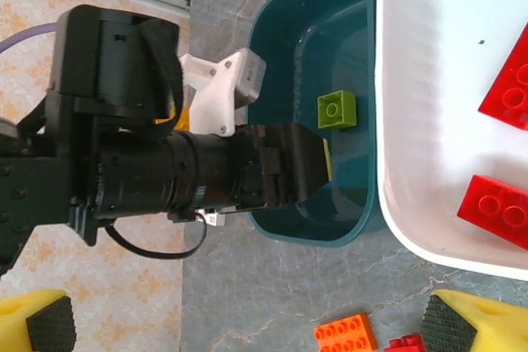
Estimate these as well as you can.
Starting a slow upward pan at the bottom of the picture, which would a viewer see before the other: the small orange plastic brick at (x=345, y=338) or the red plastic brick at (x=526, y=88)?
the small orange plastic brick
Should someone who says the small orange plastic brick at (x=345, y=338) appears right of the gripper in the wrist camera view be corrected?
no
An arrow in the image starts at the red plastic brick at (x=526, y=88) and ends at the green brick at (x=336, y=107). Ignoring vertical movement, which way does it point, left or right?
left
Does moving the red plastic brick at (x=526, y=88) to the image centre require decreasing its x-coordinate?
yes
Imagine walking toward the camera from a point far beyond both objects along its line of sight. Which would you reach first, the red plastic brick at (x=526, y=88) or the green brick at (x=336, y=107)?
the green brick
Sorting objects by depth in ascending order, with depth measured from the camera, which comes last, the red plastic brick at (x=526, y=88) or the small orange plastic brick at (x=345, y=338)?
the small orange plastic brick
